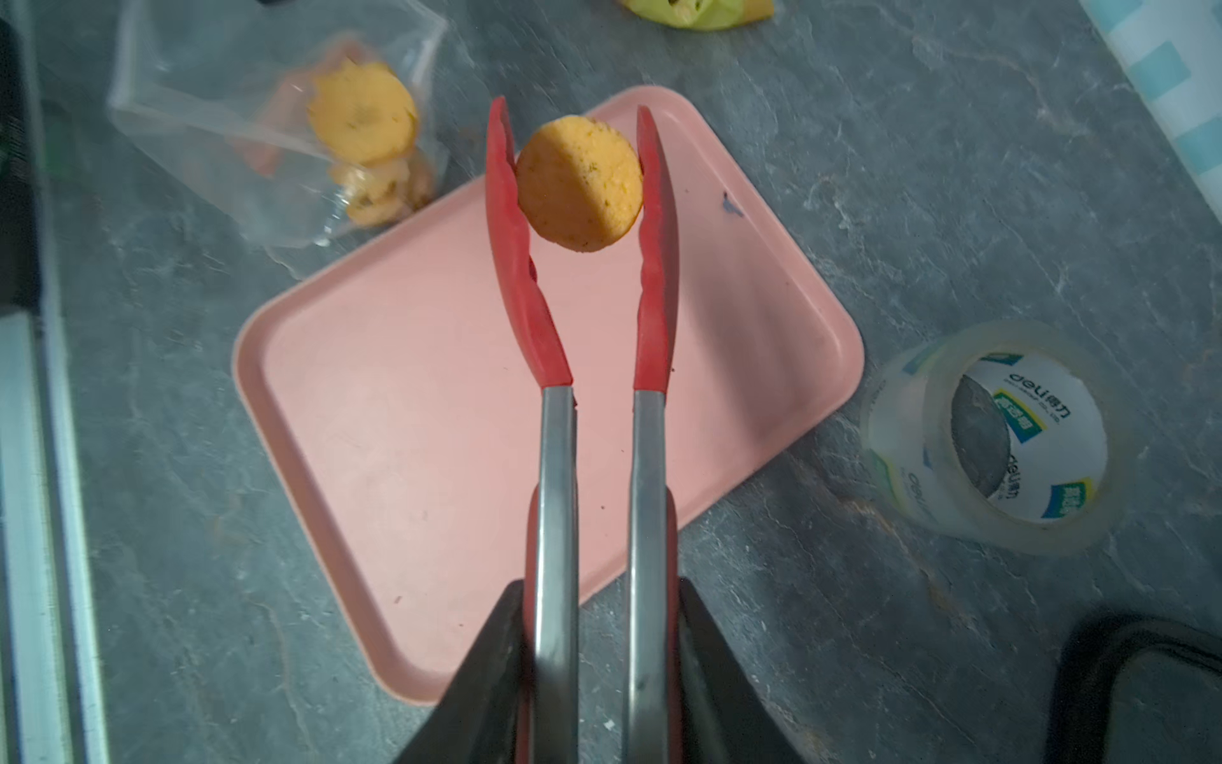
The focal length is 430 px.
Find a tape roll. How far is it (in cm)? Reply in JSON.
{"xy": [1054, 507], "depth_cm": 20.5}
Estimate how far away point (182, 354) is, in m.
0.247
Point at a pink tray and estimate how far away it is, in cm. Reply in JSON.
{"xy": [388, 388], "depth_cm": 24.3}
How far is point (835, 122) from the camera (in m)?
0.286
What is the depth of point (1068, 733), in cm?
21.4
